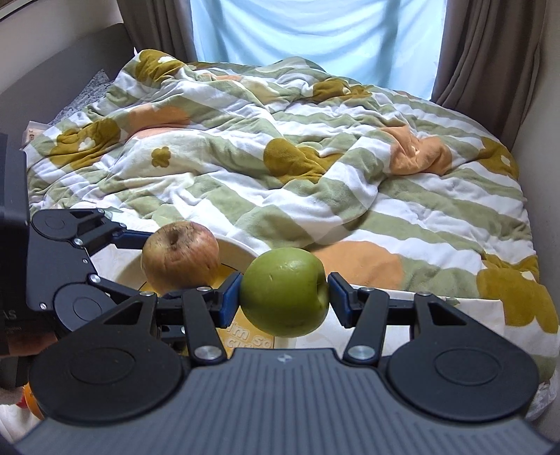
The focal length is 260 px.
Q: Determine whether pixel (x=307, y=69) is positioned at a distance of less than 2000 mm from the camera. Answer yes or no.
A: Yes
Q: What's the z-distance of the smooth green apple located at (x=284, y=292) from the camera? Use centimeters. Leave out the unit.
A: 11.6
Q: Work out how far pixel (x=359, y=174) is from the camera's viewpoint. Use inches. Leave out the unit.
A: 21.4
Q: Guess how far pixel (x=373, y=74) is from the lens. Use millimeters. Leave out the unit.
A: 1090
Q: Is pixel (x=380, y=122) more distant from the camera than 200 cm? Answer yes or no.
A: No
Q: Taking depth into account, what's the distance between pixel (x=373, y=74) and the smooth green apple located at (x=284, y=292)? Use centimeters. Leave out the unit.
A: 129.1
